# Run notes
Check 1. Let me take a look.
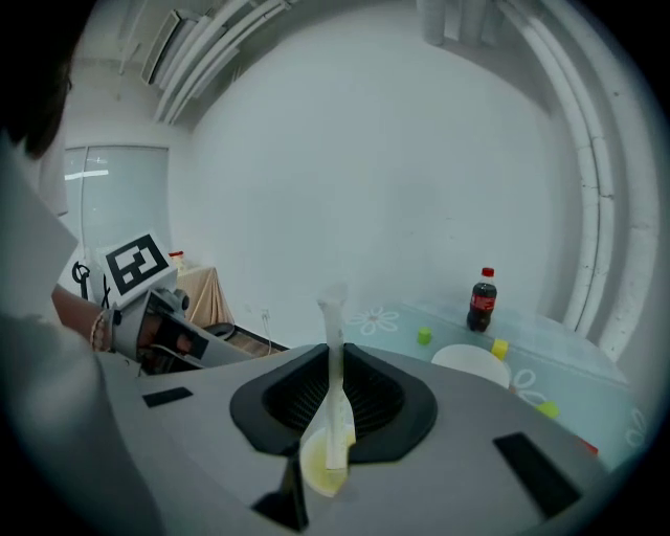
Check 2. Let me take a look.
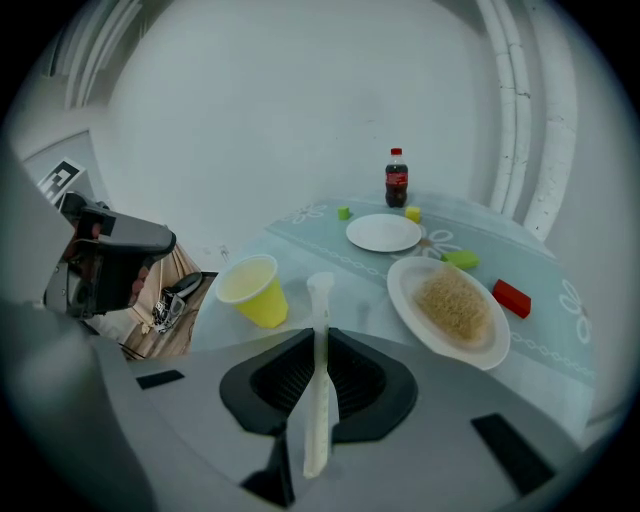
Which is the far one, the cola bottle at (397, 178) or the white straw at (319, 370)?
The cola bottle.
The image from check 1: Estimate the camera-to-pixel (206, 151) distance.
~1.101m.
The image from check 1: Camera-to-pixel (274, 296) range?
~1.121m.
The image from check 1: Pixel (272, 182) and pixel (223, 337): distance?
~1.500m.
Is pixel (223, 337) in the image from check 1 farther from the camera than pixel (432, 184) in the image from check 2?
Yes.
